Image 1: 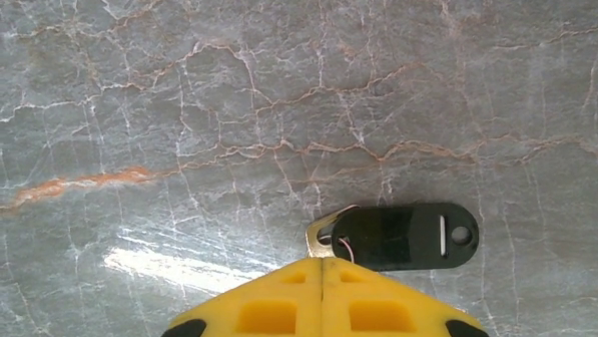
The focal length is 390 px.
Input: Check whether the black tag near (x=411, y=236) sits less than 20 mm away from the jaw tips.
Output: no
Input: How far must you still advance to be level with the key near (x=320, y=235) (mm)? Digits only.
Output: 36
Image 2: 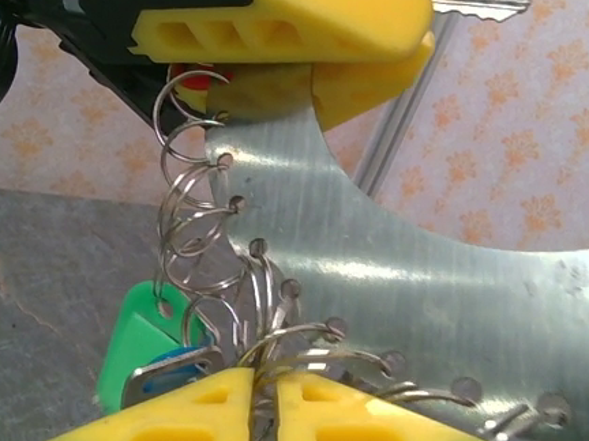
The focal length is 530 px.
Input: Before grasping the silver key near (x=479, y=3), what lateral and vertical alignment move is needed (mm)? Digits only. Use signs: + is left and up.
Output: [-46, +59]
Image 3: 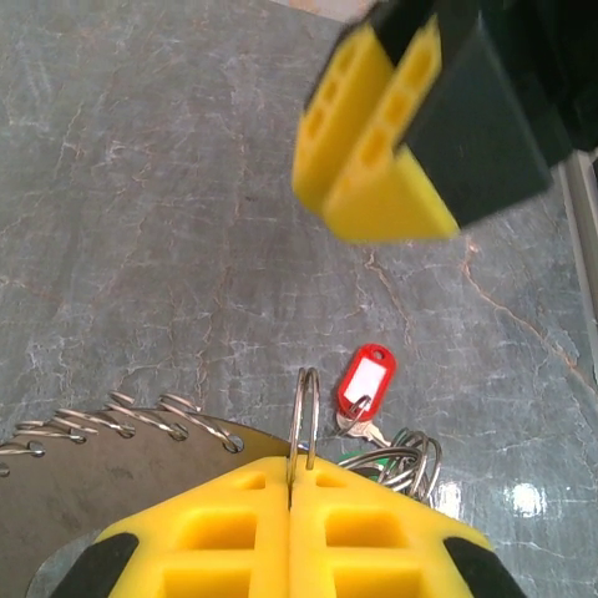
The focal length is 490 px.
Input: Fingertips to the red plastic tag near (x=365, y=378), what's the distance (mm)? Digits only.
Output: 161
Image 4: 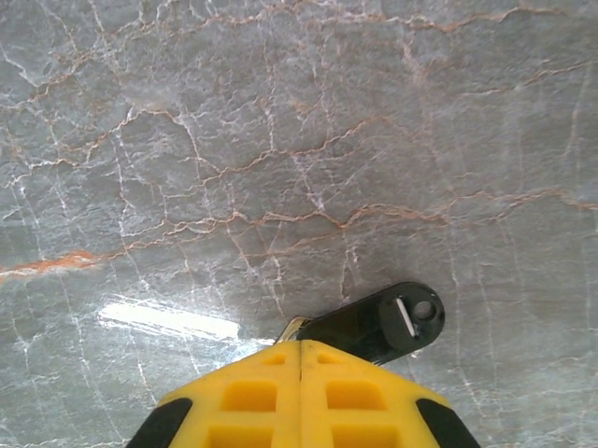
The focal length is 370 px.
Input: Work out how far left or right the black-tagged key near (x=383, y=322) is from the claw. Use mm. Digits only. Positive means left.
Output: -24
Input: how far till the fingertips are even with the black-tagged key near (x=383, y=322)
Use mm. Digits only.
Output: 18
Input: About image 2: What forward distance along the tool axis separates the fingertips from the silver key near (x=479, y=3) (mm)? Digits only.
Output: 54
